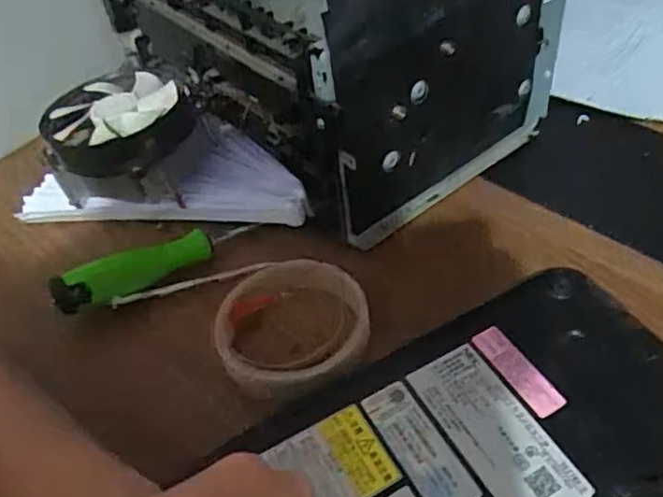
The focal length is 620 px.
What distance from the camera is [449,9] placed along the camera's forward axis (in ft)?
1.170

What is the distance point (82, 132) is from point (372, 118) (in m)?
0.210

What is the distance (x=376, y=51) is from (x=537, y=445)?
8.76 inches

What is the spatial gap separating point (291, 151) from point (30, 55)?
354 millimetres

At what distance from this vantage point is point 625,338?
309mm

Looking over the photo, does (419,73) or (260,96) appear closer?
(419,73)

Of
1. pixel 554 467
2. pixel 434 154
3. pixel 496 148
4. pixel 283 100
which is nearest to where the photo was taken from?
pixel 554 467

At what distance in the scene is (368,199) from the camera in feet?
1.344

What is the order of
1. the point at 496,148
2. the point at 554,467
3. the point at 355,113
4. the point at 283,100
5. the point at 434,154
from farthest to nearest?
the point at 496,148 > the point at 434,154 > the point at 283,100 > the point at 355,113 > the point at 554,467

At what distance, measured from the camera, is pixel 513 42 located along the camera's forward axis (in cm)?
42.3

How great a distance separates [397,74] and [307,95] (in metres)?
0.054

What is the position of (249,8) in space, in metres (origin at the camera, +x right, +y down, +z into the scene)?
(-0.046, -0.140, 0.375)

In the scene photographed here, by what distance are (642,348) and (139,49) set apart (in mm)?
459

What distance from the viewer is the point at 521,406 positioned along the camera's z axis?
28.9cm

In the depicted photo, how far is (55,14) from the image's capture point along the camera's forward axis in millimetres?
586

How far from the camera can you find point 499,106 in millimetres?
456

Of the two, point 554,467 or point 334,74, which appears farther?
point 334,74

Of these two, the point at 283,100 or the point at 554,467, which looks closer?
the point at 554,467

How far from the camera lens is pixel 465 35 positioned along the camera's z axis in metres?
0.380

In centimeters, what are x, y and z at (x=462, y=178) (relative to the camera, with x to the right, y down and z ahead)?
(10.1, -5.3, 46.6)

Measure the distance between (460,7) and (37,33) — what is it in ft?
1.404

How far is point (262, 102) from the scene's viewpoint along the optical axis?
16.47 inches

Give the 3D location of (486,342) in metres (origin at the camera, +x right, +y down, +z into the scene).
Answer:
(0.082, 0.049, 0.317)
